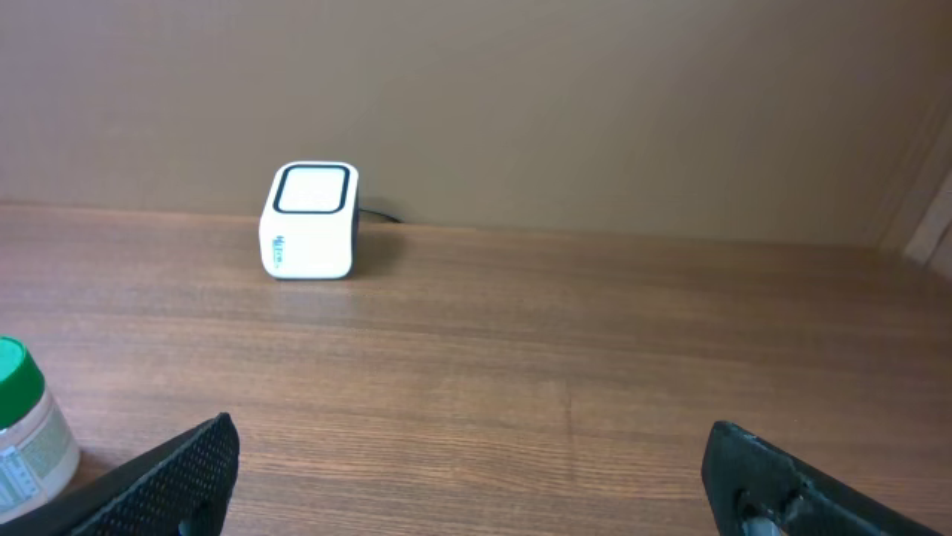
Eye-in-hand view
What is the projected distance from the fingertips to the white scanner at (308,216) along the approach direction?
38.4 centimetres.
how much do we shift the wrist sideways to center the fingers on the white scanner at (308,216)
16.5 centimetres left.
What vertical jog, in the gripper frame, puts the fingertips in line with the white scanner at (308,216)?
8.3 centimetres down.
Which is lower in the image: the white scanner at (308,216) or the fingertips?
The fingertips.
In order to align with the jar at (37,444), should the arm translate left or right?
Left.
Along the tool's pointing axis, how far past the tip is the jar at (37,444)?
10.6 centimetres.
